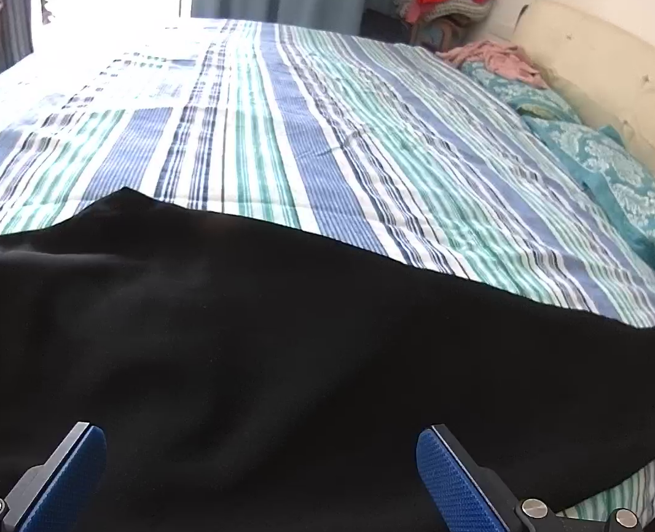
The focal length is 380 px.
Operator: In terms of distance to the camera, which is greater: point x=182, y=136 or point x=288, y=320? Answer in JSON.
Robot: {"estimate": "point x=182, y=136"}
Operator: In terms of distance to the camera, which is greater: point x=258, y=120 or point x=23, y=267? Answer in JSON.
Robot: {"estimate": "point x=258, y=120"}
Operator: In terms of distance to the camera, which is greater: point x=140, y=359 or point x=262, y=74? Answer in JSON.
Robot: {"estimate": "point x=262, y=74"}
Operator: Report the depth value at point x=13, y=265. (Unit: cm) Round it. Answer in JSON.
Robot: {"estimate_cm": 17}
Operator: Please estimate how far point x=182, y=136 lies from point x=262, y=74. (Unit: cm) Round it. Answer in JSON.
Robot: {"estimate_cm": 37}
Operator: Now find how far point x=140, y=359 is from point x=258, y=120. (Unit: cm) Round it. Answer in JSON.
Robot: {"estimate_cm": 39}
